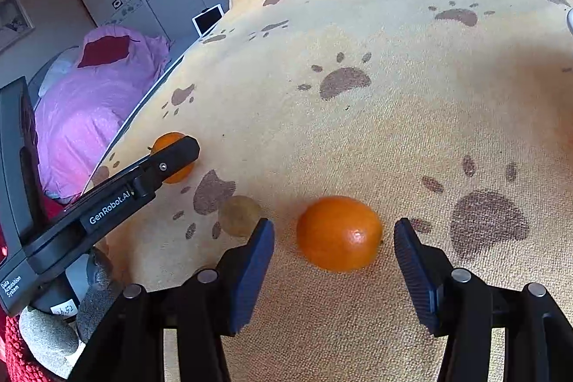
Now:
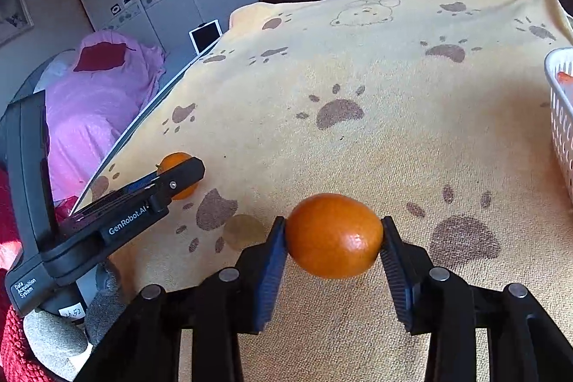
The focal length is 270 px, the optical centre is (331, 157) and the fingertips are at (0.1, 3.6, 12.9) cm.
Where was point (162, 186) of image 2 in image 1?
[150, 169]
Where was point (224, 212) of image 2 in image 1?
[222, 195]
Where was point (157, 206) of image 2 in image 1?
[142, 190]
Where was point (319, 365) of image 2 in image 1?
[324, 365]
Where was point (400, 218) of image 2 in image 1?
[415, 194]
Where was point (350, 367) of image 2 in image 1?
[359, 368]
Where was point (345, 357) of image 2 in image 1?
[354, 357]
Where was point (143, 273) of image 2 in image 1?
[139, 263]
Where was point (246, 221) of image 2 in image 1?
[244, 203]
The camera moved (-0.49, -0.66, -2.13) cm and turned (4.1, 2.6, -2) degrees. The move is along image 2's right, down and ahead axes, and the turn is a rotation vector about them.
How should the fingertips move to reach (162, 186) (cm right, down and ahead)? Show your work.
Same point in image 1: (150, 169)
Lens distortion: too large to triangulate
Depth by eye ≈ 14.6 cm
Right of the camera ≈ -10.7 cm
Down from the camera ≈ 1.9 cm
From the fingertips = (right, down, depth) - fingertips = (-10.7, 1.9, 14.6) - (0.1, 3.6, 12.9) = (-10.8, -1.7, 1.7) cm
If I closed now, would that point be between the fingertips? no
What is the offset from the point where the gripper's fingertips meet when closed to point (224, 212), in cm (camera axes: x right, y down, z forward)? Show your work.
Same point in image 1: (222, 195)
Lens distortion: small
With the camera's turn undone = (222, 195) rotated by (-4.1, -2.6, 2) degrees = (204, 212)
Parallax in x = 204 - 224 = -20 px
Pixels from centre = 204 - 331 = -127 px
Depth = (focal length × move right - pixels from centre × move ahead) / parallax = (270 × (-0.49) - (-127) × (-2.13)) / (-20) = (-132.3 - 270.51) / (-20) = -402.81 / (-20) = 20.1 cm
Right of the camera ≈ -8.6 cm
Down from the camera ≈ 4.5 cm
From the fingertips = (right, down, depth) - fingertips = (-8.6, 4.5, 20.1) - (0.1, 3.6, 12.9) = (-8.7, 0.9, 7.2) cm
If I closed now, would that point be between the fingertips? no
